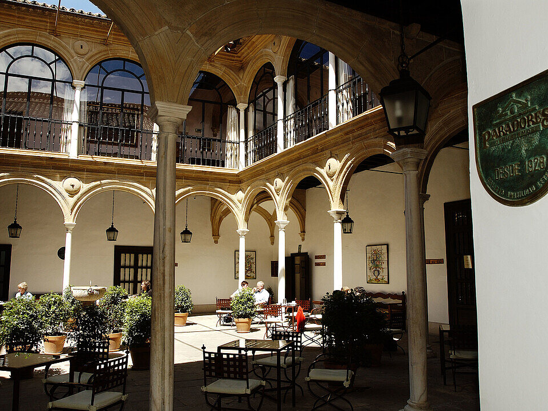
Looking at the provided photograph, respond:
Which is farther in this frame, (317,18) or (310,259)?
(310,259)

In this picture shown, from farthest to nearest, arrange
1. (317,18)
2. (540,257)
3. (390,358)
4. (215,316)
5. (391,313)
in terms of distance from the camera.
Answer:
(215,316)
(391,313)
(390,358)
(317,18)
(540,257)

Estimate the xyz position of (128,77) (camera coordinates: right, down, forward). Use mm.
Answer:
(-4673, -4093, 14758)

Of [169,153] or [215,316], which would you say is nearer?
[169,153]

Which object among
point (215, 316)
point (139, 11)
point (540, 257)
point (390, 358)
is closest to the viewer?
point (540, 257)

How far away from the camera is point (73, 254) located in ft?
51.2

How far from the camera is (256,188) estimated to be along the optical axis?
1432 cm

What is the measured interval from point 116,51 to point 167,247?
11.8m

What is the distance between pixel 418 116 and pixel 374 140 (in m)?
5.32

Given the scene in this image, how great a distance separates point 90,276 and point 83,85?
6.37m

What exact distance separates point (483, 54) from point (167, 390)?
11.8 feet

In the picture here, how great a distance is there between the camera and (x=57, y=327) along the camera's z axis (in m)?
7.67

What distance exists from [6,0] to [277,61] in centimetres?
761

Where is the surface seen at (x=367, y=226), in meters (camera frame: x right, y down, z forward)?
(2.77, 0.62, 13.89)

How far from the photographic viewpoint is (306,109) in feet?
39.9

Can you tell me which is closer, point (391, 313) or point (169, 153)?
point (169, 153)

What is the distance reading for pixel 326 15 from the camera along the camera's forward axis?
5288mm

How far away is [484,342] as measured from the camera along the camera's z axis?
5.81 feet

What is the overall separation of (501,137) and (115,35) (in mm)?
14236

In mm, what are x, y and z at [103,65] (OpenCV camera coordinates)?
(-5310, -4372, 14330)

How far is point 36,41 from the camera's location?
13341 millimetres

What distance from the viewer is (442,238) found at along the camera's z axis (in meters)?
11.3

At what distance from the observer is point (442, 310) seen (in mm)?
11100
